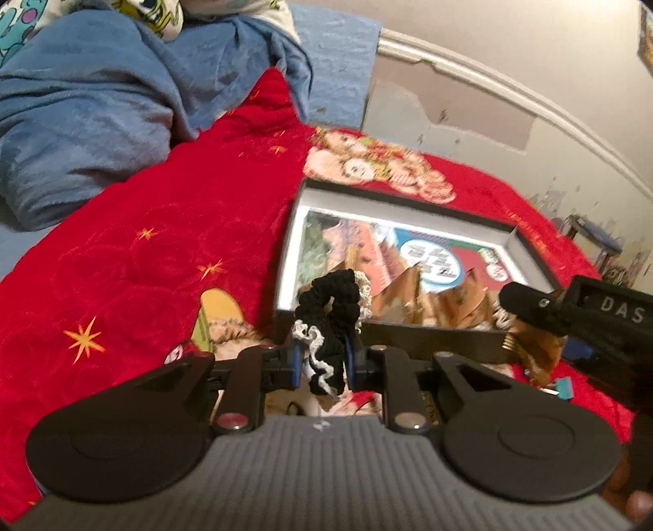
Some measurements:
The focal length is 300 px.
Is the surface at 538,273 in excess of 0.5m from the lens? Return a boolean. false
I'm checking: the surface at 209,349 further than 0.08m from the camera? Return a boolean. true
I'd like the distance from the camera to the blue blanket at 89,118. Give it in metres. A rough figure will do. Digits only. 0.27
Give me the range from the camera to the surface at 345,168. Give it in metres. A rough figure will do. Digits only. 0.53
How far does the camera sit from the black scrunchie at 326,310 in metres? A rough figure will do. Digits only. 0.14
